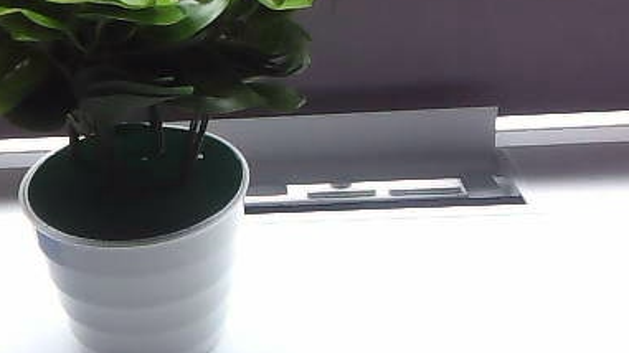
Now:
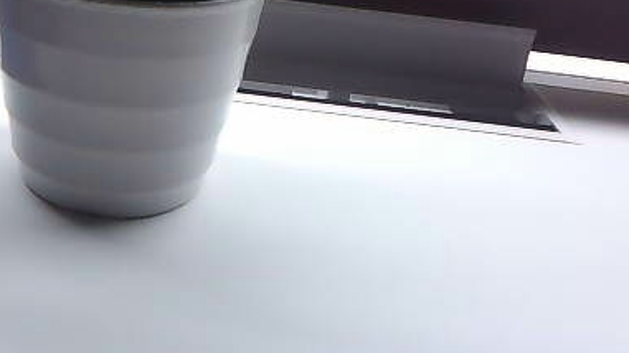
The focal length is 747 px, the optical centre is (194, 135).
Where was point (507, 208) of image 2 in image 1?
[476, 302]
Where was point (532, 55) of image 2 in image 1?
[501, 121]
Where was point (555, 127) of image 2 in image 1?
[520, 196]
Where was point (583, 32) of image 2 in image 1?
[542, 93]
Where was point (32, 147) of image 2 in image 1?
[86, 335]
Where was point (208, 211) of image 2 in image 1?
out of view
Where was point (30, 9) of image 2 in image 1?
[68, 251]
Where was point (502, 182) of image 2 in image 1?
[473, 273]
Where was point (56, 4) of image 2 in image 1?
[86, 249]
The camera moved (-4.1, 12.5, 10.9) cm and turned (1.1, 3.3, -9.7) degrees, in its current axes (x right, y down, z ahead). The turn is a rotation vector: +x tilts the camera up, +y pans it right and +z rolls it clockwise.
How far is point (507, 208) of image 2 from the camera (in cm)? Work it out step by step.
Same point in image 1: (476, 302)
Lens distortion: small
Without the rotation = (476, 302) rotated by (-1.1, -3.3, 9.7) degrees = (397, 355)
Shift in y = 355 - 208 = 147 px
Pixels from centre = 355 - 135 = 220 px
Depth = (focal length * move down - pixels from centre * move ahead) / shift = (747 * 12.5 - 220 * 10.9) / 147 = (9337.5 - 2398) / 147 = 6939.5 / 147 = 47.2 cm
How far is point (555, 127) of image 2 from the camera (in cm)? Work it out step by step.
Same point in image 1: (520, 196)
Lens distortion: small
Without the rotation = (520, 196) rotated by (-1.1, -3.3, 9.7) degrees = (455, 258)
Shift in y = 258 - 127 = 131 px
Pixels from centre = 258 - 135 = 123 px
Depth = (focal length * move down - pixels from centre * move ahead) / shift = (747 * 12.5 - 123 * 10.9) / 131 = (9337.5 - 1340.7) / 131 = 7996.8 / 131 = 61.0 cm
